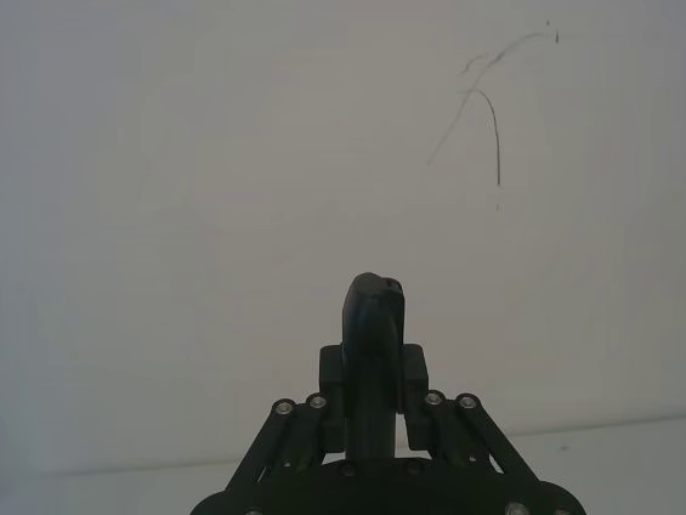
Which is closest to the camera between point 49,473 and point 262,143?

Point 262,143.

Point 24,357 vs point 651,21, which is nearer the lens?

Point 651,21.

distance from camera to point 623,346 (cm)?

52.0 cm.

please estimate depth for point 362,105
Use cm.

51.4 cm.

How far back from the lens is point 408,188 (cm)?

52.8 cm.

